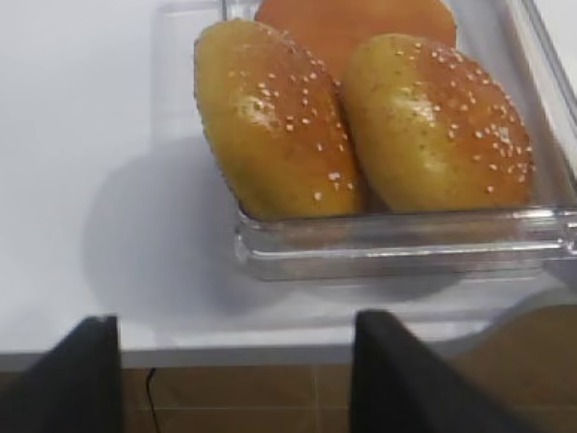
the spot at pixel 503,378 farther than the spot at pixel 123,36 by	769 mm
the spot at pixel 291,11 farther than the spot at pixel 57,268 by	57 mm
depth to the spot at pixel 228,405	1086 mm
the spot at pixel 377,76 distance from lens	266 mm
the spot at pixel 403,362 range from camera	100 mm
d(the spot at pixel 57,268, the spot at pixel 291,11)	161 mm
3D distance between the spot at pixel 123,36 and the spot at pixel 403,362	318 mm
